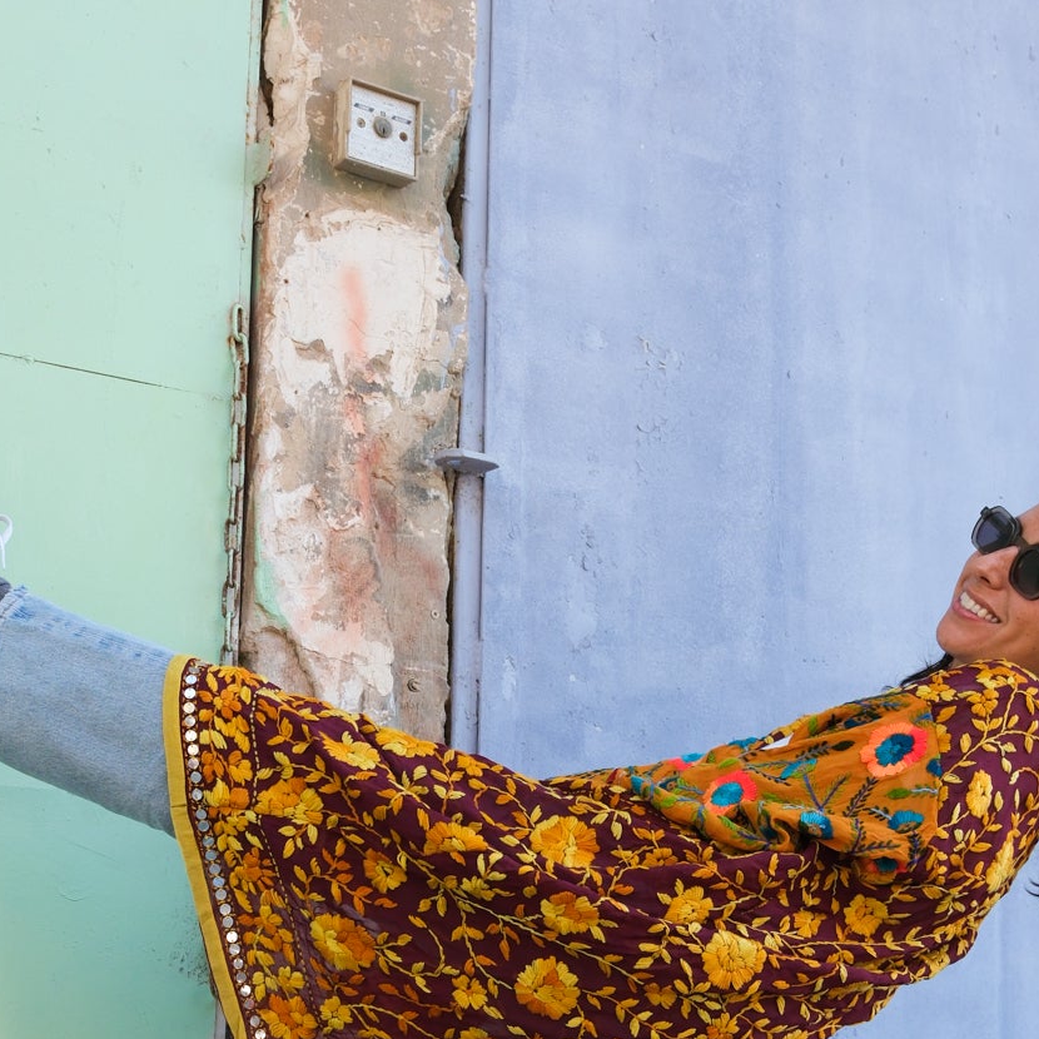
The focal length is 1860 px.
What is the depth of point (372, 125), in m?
2.63
